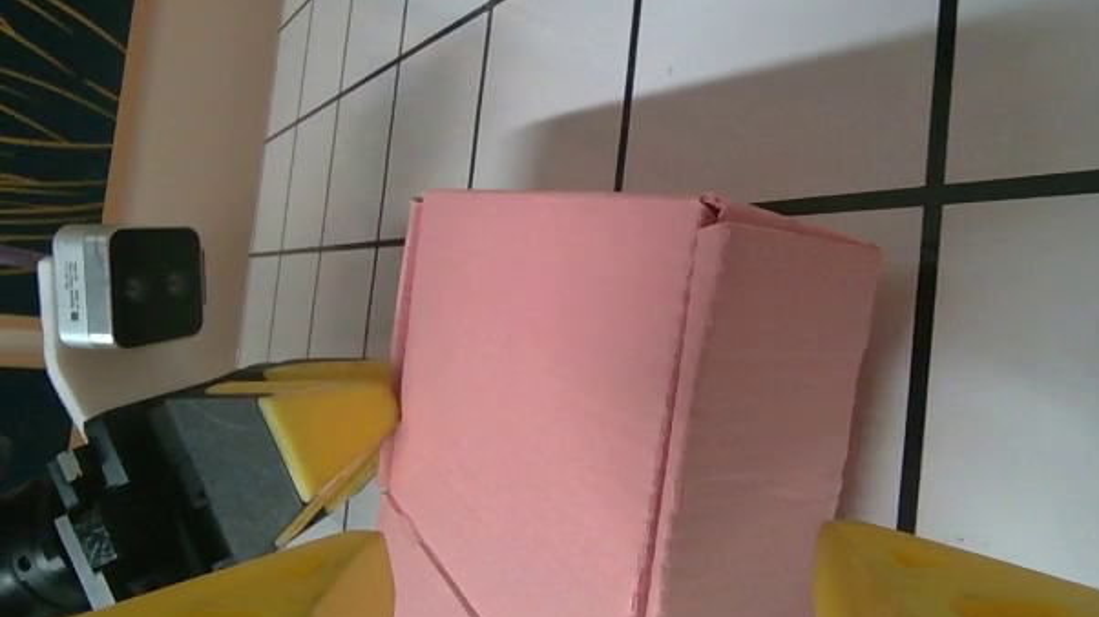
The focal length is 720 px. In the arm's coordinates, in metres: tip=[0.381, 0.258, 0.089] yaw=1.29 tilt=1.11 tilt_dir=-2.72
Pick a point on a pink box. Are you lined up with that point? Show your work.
Pink box: pixel (614, 459)
Going straight down, the gripper lands at: (914, 541)
Error right in the picture ≈ -0.024 m
Error up in the picture ≈ 0.015 m
Picture right, in the arm's axes = (cos(yaw), sin(yaw)) = (cos(1.29), sin(1.29)) = (0.277, 0.961)
Picture up, in the arm's axes = (-sin(yaw), cos(yaw)) = (-0.961, 0.277)
Move = error right · picture right + error up · picture up = -0.024 · (0.277, 0.961) + 0.015 · (-0.961, 0.277) = (-0.021, -0.019) m
New position = tip + move = (0.381, 0.258) + (-0.021, -0.019) = (0.360, 0.239) m
Length of the move = √((-0.021)² + (-0.019)²) = 0.028 m
Lined up (within 0.02 m)? 0.028 ≥ 0.02, so no
